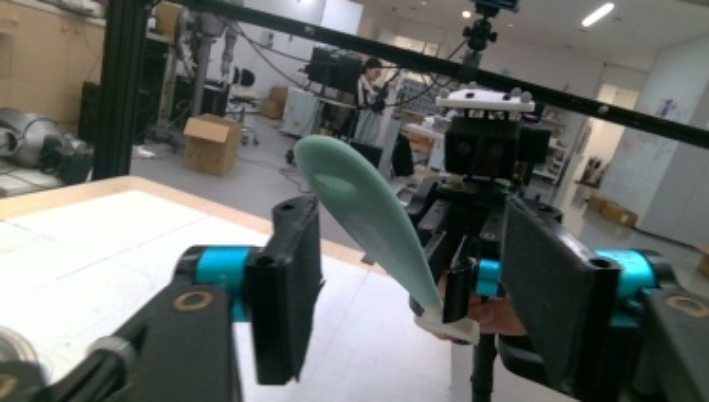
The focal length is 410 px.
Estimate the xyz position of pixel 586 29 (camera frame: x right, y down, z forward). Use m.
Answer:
(3.016, -2.229, 5.216)

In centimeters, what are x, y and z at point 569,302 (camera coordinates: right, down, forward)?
(3.9, 1.8, 7.3)

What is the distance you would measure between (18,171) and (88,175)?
29.3 centimetres

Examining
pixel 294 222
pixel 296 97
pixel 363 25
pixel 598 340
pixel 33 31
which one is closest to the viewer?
pixel 598 340

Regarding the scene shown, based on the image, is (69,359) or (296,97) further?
(296,97)

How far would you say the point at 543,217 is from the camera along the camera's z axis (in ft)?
0.299

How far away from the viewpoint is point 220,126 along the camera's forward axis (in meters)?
2.823

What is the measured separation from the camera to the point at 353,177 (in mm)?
117

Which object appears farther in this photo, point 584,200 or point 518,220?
point 584,200

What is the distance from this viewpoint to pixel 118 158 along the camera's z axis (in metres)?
1.325

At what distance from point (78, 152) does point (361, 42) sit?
5.772 feet

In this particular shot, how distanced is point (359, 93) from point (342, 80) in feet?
0.626

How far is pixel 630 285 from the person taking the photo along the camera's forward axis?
2.80 inches

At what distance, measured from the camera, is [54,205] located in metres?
0.524

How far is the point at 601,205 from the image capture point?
5304 mm

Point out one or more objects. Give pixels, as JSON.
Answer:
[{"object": "mint blade", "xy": [366, 209]}]

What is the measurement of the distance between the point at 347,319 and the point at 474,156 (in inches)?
10.82

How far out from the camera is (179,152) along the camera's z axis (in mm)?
3198
